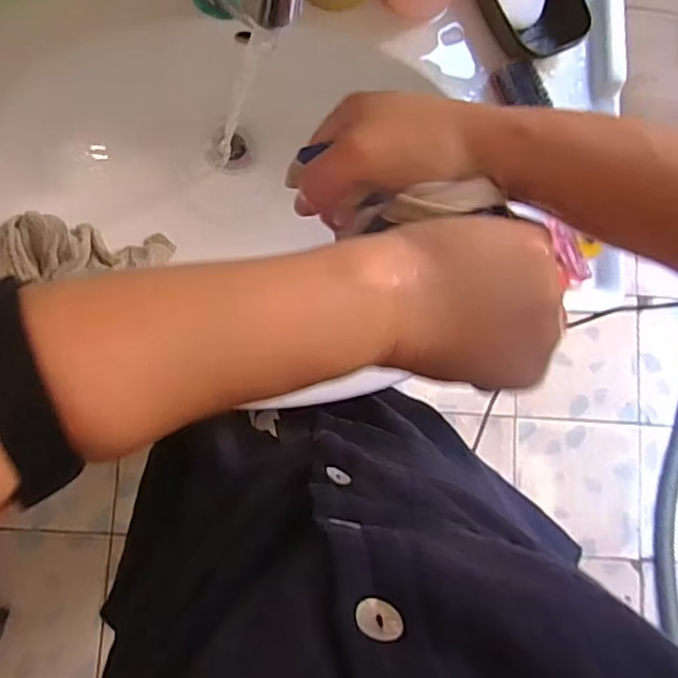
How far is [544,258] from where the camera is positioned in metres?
0.259

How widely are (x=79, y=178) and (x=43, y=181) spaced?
42 millimetres

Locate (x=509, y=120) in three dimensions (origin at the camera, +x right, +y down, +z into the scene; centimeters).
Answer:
(7.4, -10.0, 26.5)

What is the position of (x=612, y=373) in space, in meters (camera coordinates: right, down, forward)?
(0.633, 0.061, 1.568)

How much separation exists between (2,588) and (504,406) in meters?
1.184

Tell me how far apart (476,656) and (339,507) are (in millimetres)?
107

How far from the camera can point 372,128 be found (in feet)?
0.880

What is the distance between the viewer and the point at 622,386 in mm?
1574

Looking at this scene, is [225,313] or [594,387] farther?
[594,387]

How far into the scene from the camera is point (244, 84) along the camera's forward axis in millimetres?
638

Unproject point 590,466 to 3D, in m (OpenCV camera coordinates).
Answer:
(0.572, 0.278, 1.583)

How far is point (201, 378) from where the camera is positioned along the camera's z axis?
21.1 cm

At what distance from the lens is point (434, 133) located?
0.882 feet

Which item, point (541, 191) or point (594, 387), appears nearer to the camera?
point (541, 191)

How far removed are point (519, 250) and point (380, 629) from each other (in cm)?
15.2

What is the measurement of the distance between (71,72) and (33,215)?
0.172 meters

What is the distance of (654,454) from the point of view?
1.584 meters

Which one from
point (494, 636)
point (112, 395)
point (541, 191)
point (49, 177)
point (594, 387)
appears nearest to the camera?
point (112, 395)

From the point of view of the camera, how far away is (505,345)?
0.270 m

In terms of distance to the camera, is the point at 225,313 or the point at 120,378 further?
the point at 225,313

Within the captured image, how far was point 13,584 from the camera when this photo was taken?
1.259 metres

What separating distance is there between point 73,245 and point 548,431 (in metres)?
1.303

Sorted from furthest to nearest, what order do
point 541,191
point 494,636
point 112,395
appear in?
1. point 541,191
2. point 494,636
3. point 112,395
